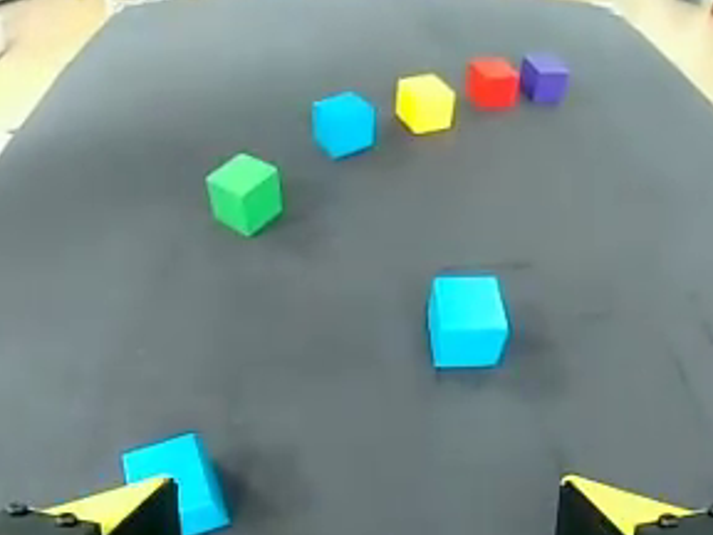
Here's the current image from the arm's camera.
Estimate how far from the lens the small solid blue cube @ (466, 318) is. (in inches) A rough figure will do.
about 9 in

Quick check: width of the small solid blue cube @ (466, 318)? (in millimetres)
about 34 mm

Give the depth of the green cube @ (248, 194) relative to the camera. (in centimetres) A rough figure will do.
about 27 cm

